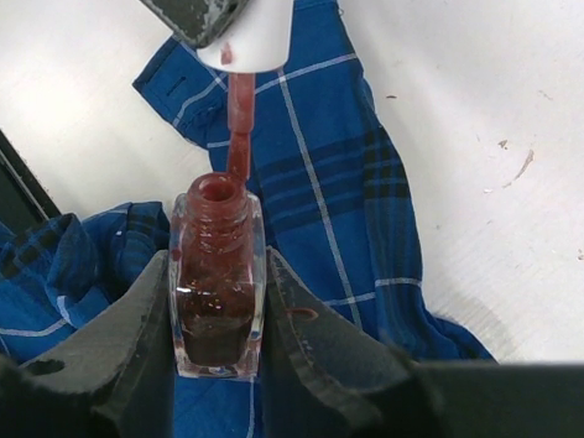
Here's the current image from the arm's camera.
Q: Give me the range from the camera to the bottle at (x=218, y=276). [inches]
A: 4.3 in.
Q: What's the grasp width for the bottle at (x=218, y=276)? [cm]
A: 2.0 cm.
